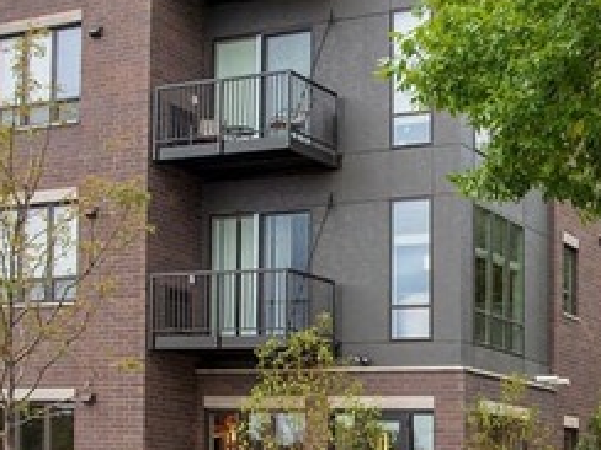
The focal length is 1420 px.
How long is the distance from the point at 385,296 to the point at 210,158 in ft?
12.8

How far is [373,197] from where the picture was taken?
2477 centimetres

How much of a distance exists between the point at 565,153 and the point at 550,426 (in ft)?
51.1

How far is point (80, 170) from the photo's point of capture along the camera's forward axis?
25963 mm

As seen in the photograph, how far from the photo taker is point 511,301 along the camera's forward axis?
25823 mm

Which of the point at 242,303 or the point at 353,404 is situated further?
the point at 242,303

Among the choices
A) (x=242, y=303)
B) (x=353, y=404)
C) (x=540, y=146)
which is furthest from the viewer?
(x=242, y=303)

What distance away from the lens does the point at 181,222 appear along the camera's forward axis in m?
25.8

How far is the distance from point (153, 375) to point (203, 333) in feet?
3.65

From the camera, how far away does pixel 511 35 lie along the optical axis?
11710mm

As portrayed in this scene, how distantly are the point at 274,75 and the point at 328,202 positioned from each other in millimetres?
2444

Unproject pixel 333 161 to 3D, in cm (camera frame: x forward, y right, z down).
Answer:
(2499, 59, -112)

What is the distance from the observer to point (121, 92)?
83.9 ft

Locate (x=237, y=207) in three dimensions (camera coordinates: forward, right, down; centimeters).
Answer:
(2600, -112, -31)

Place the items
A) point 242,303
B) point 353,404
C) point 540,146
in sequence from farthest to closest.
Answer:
1. point 242,303
2. point 353,404
3. point 540,146

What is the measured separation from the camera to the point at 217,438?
2549 cm

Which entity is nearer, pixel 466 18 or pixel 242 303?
pixel 466 18

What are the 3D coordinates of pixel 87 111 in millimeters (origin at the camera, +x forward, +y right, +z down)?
(25981, -3771, -2009)

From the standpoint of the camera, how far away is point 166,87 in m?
25.4

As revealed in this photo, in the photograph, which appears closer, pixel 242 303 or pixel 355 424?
pixel 355 424

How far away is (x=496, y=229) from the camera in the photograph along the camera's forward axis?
83.2 ft

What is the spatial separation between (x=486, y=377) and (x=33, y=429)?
325 inches

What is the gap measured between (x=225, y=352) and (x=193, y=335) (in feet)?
2.75
